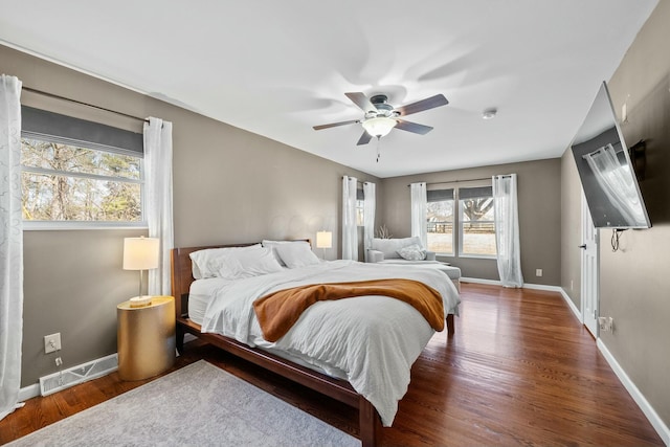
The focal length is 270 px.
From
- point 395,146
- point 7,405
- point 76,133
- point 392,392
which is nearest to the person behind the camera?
point 392,392

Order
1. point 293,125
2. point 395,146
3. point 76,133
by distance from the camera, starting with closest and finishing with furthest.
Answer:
point 76,133 → point 293,125 → point 395,146

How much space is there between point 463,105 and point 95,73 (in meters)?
3.41

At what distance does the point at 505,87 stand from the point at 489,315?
2.84m

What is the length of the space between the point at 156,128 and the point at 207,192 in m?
0.82

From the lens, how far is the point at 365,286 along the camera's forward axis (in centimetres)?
220

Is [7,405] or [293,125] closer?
[7,405]

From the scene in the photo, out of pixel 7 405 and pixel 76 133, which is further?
pixel 76 133

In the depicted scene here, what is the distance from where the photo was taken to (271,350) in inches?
78.6

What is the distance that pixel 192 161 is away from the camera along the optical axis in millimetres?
3061

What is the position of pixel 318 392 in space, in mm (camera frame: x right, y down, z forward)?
(-110, 1144, 1866)

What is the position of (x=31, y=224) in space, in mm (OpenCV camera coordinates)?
(-2281, 8, 2068)

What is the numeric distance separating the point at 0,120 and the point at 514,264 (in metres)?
6.89

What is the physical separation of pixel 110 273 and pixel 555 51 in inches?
158

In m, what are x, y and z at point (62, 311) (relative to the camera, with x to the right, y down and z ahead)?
(-2.17, 0.70, 2.18)

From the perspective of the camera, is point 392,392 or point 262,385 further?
point 262,385

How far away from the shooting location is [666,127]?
1.50m

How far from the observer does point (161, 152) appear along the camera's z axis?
270 cm

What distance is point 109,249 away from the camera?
244 centimetres

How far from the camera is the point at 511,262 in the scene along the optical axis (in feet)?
17.6

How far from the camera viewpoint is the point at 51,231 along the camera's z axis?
2.14 metres

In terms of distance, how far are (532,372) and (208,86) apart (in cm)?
377

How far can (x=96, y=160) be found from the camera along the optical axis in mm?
2420
